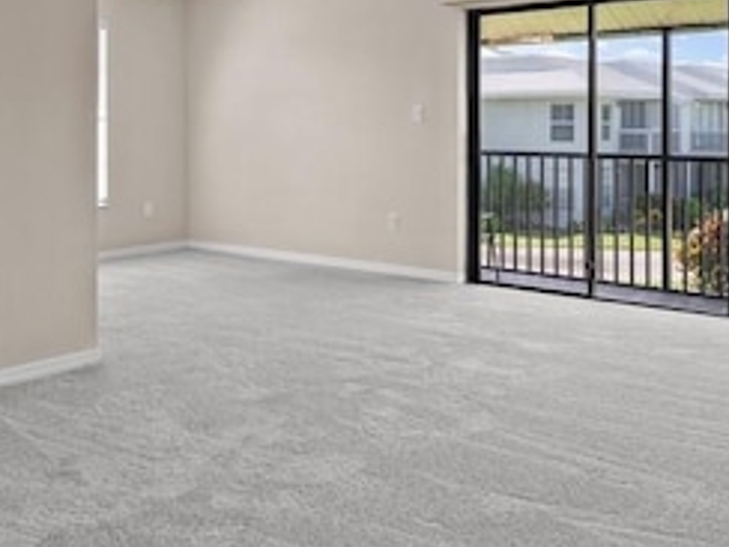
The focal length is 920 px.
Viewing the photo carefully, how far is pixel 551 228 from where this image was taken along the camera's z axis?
6.97 m

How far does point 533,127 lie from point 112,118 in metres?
3.55

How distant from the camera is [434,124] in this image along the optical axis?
681 cm

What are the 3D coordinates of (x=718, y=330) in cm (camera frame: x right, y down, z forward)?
(197, 29, 538)

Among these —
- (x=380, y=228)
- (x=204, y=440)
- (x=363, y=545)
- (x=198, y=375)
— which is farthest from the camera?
(x=380, y=228)

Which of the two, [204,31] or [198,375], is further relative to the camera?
[204,31]

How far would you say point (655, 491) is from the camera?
3.10 meters

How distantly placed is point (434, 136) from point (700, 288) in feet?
6.91

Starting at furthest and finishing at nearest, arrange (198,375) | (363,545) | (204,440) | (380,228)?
(380,228) → (198,375) → (204,440) → (363,545)

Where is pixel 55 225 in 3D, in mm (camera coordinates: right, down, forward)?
(-1498, -241, 4363)

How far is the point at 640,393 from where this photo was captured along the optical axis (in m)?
4.18

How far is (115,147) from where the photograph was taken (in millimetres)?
7796

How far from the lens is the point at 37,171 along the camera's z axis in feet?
14.0

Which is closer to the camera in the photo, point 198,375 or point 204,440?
point 204,440

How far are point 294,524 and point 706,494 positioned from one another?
51.5 inches

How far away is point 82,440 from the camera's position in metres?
3.47

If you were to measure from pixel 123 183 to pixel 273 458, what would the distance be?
5.15 meters

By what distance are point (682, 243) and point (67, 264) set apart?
4.16m

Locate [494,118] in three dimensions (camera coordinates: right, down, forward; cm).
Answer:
(97, -119, 688)

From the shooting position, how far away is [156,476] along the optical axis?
3137 mm

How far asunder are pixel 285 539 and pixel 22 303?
2.17m

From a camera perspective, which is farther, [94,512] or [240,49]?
[240,49]

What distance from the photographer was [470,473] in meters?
3.22
